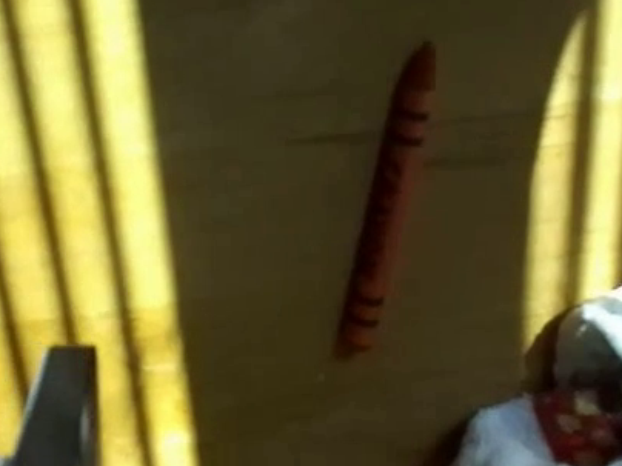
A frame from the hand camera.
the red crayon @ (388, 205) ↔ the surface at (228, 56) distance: 5.6 centimetres
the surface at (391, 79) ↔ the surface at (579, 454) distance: 11.3 centimetres
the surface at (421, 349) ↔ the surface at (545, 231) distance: 4.7 centimetres
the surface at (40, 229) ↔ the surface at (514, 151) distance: 12.2 centimetres
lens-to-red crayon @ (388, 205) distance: 28.9 centimetres
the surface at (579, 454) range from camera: 30.9 centimetres
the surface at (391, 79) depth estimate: 28.0 centimetres
